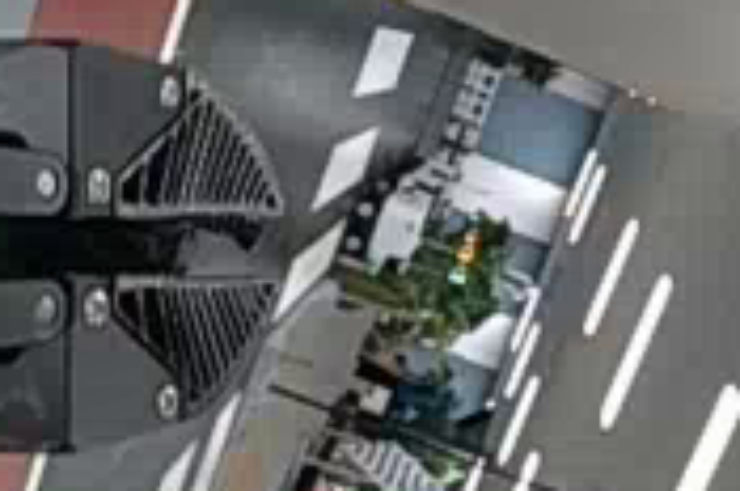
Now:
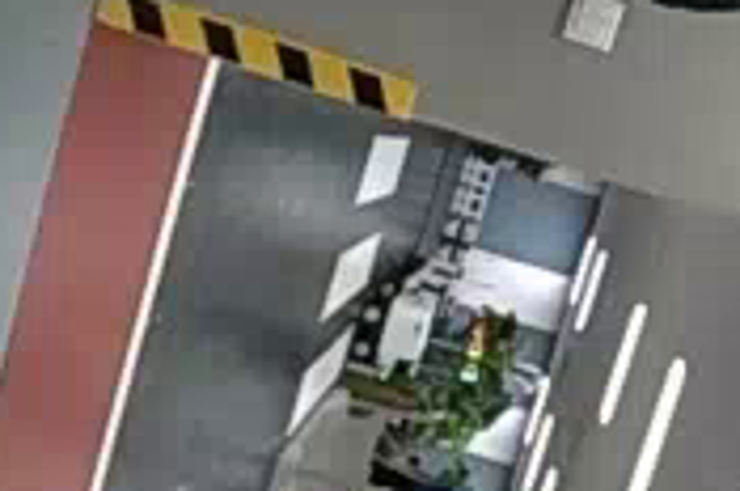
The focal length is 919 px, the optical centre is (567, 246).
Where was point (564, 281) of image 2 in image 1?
[561, 193]
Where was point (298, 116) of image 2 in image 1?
[297, 1]
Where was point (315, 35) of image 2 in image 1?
out of view
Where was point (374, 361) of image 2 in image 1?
[364, 256]
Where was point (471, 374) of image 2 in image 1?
[460, 276]
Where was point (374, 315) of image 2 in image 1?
[367, 210]
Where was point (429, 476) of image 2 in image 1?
[413, 374]
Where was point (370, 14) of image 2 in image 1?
out of view
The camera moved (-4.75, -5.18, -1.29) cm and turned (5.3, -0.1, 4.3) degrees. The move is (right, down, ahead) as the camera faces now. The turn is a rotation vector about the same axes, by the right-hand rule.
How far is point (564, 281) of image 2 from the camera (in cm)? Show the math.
Same point in image 1: (561, 193)
Lens distortion: small
Without the rotation = (561, 193) rotated by (-5.3, 0.1, -4.3) degrees = (562, 279)
Shift in x = 562 − 564 = -2 px, too small to triangulate
Depth ≈ 1225.2 cm
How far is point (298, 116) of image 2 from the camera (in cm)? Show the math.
Same point in image 1: (297, 1)
Lens distortion: small
Without the rotation = (297, 1) rotated by (-5.3, 0.1, -4.3) degrees = (290, 110)
Shift in x = 290 − 298 = -8 px, too small to triangulate
Depth ≈ 443.5 cm
